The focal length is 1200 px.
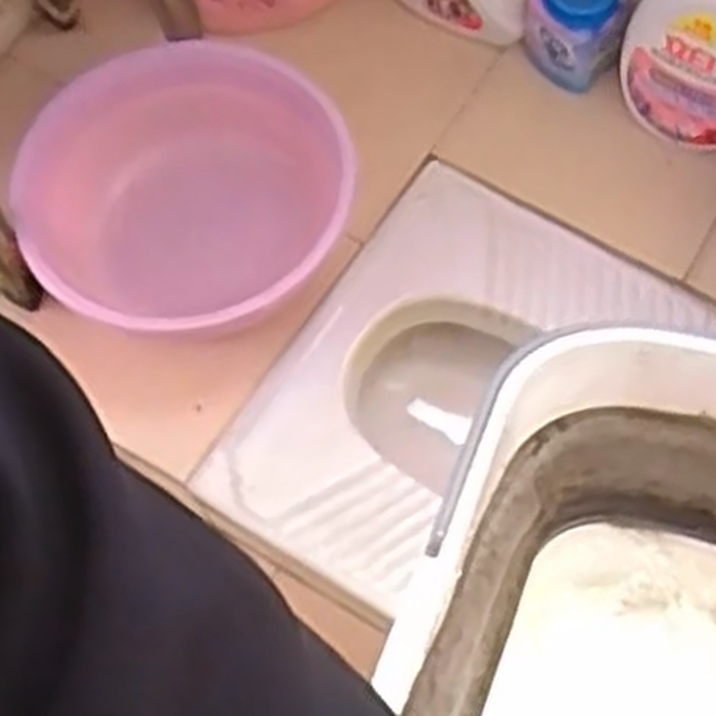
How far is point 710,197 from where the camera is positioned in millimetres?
1243

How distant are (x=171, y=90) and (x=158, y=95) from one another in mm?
14

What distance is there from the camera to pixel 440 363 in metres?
1.21

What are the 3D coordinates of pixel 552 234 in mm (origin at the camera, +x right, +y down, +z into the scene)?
(201, -128, 1217)

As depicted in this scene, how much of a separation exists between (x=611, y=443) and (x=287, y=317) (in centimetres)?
54.0

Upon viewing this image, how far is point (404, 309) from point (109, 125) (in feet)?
1.19

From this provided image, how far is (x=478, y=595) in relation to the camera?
0.66 metres

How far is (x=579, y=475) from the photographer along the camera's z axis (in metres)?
0.75

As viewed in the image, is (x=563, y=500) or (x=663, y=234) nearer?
(x=563, y=500)

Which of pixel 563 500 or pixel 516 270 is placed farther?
pixel 516 270

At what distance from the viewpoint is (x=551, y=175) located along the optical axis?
1.31 metres

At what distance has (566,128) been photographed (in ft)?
4.22

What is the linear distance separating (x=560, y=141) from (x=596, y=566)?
64.6 cm

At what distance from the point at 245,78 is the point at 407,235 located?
231 millimetres

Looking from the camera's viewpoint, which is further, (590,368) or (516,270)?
(516,270)

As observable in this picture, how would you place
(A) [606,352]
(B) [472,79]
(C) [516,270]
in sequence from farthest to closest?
(B) [472,79] → (C) [516,270] → (A) [606,352]

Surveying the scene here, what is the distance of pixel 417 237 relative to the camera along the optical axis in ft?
4.08

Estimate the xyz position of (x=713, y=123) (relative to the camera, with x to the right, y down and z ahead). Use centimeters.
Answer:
(36.2, -23.9, 118.5)

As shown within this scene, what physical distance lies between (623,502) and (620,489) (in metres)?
0.01

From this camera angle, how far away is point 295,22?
4.489ft

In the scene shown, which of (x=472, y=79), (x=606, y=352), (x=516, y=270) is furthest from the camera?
(x=472, y=79)

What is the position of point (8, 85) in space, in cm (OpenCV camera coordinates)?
(-39.7, -31.3, 140.9)

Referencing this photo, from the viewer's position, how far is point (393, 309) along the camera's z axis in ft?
3.98
